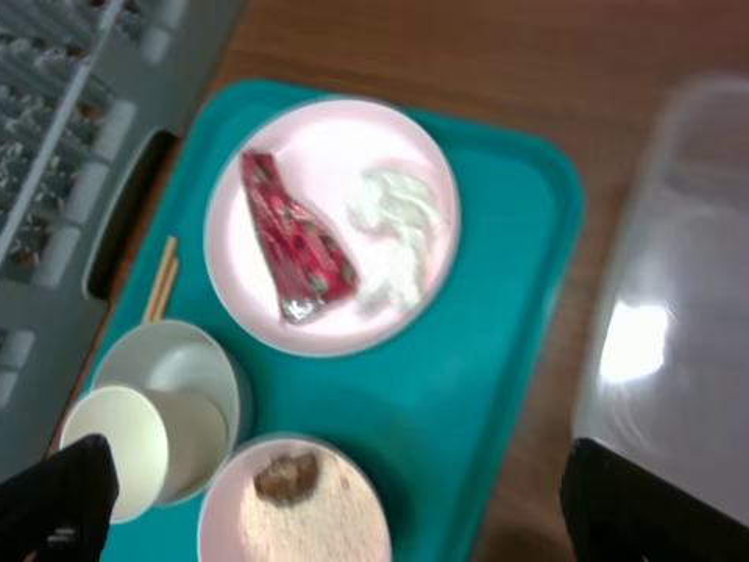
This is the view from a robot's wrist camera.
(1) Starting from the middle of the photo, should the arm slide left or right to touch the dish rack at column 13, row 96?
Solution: Left
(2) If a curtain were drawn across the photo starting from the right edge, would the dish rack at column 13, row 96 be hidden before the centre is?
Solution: No
